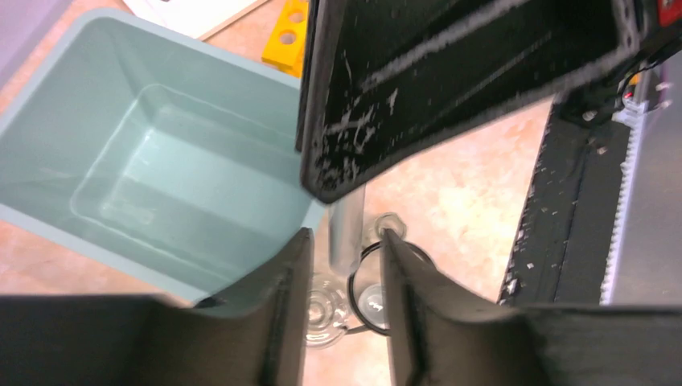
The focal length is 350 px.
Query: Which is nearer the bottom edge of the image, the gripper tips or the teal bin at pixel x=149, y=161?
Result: The gripper tips.
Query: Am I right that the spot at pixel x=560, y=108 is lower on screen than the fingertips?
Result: No.
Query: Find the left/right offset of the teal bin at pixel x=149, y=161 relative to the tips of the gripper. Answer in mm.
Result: Left: 251mm.
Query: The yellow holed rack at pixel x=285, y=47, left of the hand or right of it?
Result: Left.
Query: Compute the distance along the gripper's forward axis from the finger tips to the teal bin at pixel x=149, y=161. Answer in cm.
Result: 23.3cm.
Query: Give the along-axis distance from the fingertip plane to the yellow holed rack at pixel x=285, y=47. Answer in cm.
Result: 29.8cm.
